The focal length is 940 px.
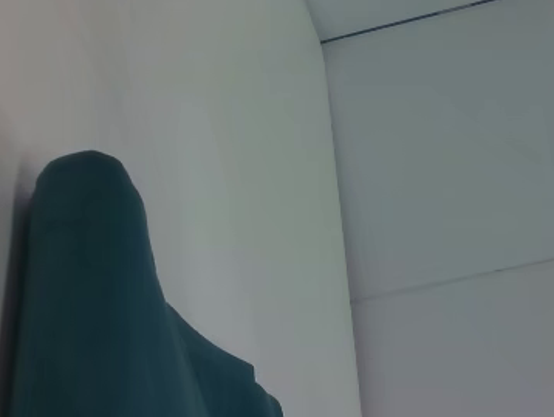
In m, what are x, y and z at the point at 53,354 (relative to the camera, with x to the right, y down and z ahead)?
(-0.069, 0.045, 0.302)

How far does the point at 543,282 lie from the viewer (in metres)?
0.984

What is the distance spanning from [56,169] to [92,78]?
0.340 ft

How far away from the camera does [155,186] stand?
19.05 inches

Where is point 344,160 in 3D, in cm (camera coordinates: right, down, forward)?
(8.1, -5.8, 113.1)

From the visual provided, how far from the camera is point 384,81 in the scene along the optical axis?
1.173m

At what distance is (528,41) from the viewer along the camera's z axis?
1.147 meters

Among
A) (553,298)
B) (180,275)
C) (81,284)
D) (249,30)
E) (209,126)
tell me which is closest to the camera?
(81,284)

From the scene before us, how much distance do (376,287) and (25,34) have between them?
0.710m

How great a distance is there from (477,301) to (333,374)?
0.725ft

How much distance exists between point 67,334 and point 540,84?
912mm

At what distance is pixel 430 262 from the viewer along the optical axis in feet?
3.384

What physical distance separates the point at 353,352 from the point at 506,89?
38.0 cm

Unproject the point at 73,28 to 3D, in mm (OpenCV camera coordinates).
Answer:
(-90, -80, 423)

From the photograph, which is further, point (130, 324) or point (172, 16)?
point (172, 16)

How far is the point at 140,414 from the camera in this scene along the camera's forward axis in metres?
0.307

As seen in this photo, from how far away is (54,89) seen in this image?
0.389 metres

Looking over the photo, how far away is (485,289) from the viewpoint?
0.997m

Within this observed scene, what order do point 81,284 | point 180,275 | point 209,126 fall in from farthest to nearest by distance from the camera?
1. point 209,126
2. point 180,275
3. point 81,284

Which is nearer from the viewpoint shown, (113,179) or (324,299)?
(113,179)

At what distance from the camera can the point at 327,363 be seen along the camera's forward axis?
827mm

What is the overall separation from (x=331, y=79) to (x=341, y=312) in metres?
0.360
